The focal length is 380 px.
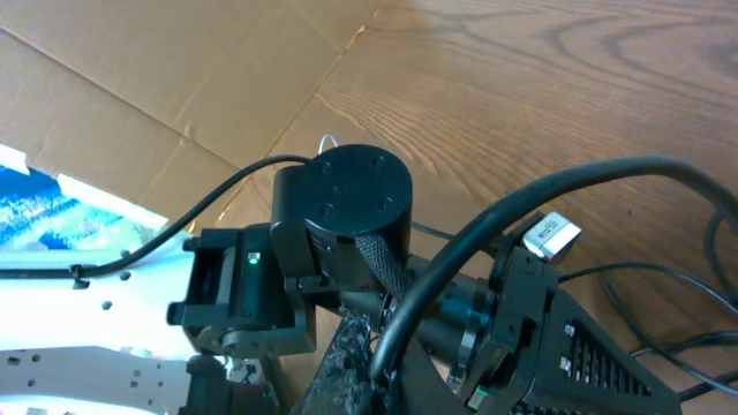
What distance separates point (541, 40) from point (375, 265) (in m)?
0.50

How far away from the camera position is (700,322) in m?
0.29

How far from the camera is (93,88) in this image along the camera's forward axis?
73.6 cm

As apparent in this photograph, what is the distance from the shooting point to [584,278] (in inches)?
13.87

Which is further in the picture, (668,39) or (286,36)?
(286,36)

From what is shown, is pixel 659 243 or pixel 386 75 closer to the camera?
pixel 659 243

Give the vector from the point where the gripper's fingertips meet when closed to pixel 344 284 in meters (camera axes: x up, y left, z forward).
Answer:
(-0.005, 0.011, 0.097)

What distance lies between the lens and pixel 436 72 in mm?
651

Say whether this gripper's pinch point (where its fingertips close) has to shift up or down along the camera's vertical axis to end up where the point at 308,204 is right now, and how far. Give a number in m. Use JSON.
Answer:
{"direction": "up", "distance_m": 0.035}

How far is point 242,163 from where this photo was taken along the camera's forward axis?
37.14 inches

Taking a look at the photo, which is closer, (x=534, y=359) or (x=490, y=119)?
(x=534, y=359)

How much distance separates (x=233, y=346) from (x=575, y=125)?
1.388 ft

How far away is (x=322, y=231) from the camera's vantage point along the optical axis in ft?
0.53

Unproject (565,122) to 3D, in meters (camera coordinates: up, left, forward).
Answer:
(0.098, -0.237, 0.441)

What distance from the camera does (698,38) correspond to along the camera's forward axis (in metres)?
0.38

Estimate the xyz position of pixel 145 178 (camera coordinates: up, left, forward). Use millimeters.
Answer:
(63, 505, 855)

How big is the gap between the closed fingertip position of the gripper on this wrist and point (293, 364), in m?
0.52

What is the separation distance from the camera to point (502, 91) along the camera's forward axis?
0.53m

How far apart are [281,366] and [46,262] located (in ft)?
1.38

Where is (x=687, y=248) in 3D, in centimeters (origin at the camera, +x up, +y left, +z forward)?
(-3.6, -27.1, 31.1)

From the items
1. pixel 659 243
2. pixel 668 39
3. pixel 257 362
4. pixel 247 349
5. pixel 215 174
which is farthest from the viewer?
pixel 215 174

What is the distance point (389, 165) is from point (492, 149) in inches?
13.93

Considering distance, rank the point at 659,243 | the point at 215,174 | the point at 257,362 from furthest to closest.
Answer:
the point at 215,174, the point at 257,362, the point at 659,243

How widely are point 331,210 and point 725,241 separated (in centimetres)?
33.2

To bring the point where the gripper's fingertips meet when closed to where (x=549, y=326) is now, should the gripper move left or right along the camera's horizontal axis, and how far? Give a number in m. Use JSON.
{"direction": "right", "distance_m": 0.093}

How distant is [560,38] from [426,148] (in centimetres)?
23.2

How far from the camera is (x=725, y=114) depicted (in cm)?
33.7
